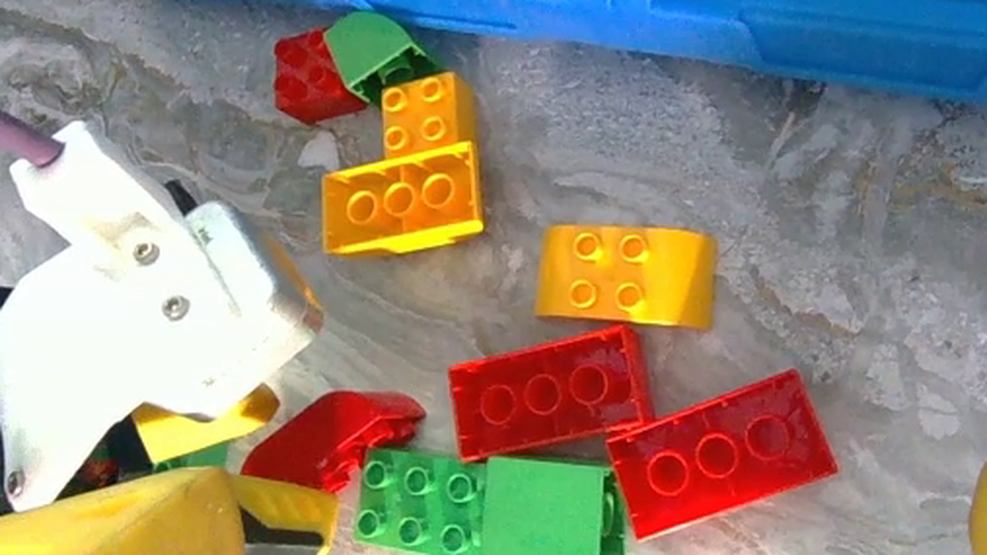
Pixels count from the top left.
A box must be placed so both the red lego at 740,446 and the green brick at 553,518 are to its right in the image. Which one should it sit just beside, the red lego at 740,446 or the green brick at 553,518?
Answer:
The green brick
Reading the image from its left edge, does the green brick at 553,518 come later than the red lego at 740,446?
Answer:
No
